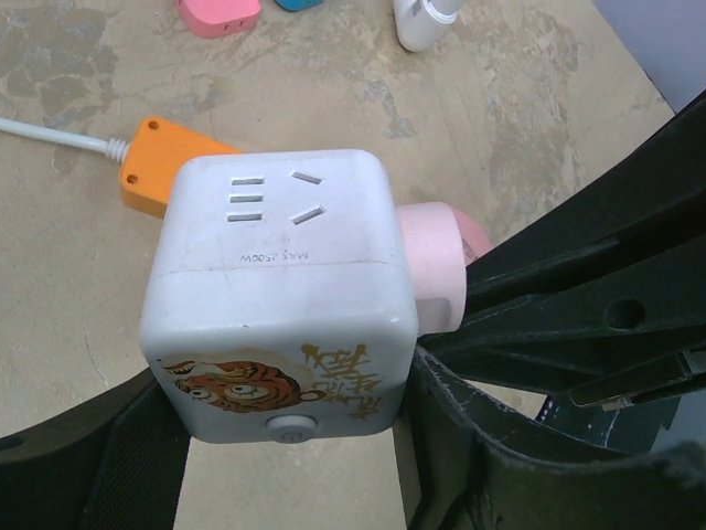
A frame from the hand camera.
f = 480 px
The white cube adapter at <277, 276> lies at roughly 9 cm from the camera.
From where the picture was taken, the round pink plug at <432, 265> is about 12 cm away.
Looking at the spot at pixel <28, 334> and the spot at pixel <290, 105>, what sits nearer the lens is the spot at pixel <28, 334>.
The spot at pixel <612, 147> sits 52 cm from the camera.
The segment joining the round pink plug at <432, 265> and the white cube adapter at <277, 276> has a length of 4 cm.
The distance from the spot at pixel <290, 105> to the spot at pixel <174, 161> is 11 cm.
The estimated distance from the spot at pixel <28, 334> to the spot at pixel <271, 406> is 20 cm.
